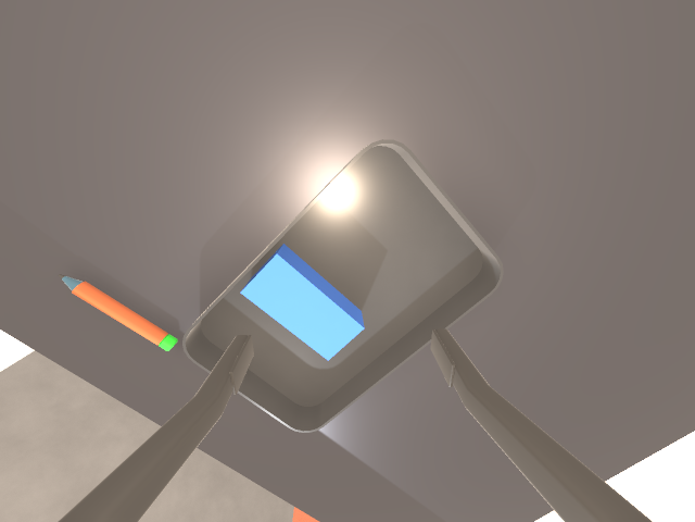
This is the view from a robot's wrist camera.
<question>Out of the pen located at 119,312 and pixel 672,390, which one is the farther away?</question>
<answer>pixel 672,390</answer>
<question>Out of the tray located at 375,268 and pixel 55,434, which one is the farther away?</question>
<answer>pixel 55,434</answer>
<question>What is the depth value of the block located at 304,302 (cm)?</question>
<answer>19.3 cm</answer>
